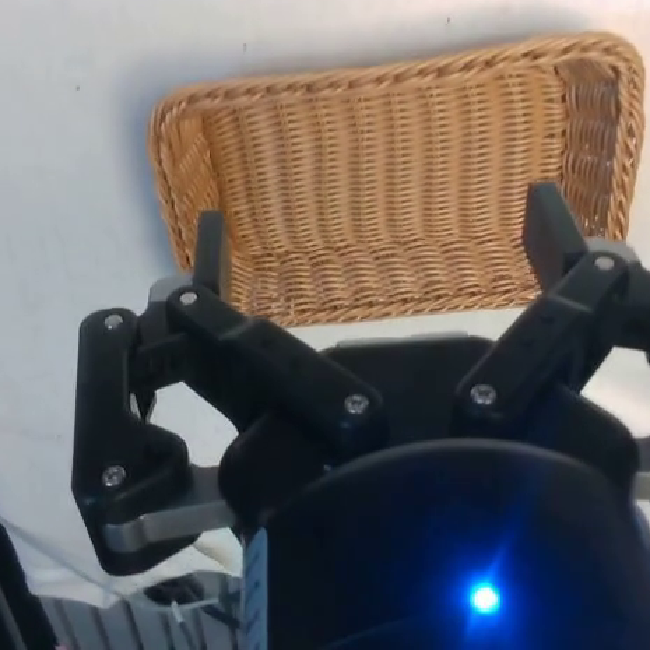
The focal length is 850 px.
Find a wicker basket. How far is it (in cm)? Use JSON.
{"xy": [400, 176], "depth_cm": 59.3}
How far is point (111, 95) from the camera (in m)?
0.564
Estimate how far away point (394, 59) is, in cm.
54.4
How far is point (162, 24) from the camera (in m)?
0.531
